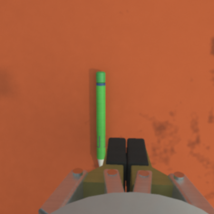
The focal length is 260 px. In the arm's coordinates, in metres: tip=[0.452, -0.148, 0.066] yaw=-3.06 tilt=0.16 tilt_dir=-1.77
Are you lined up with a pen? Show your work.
Pen: at (100, 116)
Spot straight below the gripper: (119, 118)
Offset right in the picture ≈ -0.018 m
Offset up in the picture ≈ 0.004 m
Picture right, in the arm's axes = (cos(yaw), sin(yaw)) = (cos(-3.06), sin(-3.06)) = (-0.997, -0.082)
Picture up, in the arm's axes = (-sin(yaw), cos(yaw)) = (0.082, -0.997)
Move = offset right × picture right + offset up × picture up = -0.018 × (-0.997, -0.082) + 0.004 × (0.082, -0.997) = (0.018, -0.003) m
New position = tip + move = (0.452, -0.148) + (0.018, -0.003) = (0.470, -0.151) m
Length of the move = √(0.018² + (-0.003)²) = 0.018 m
Lined up (within 0.02 m)? 0.018 < 0.02, so yes
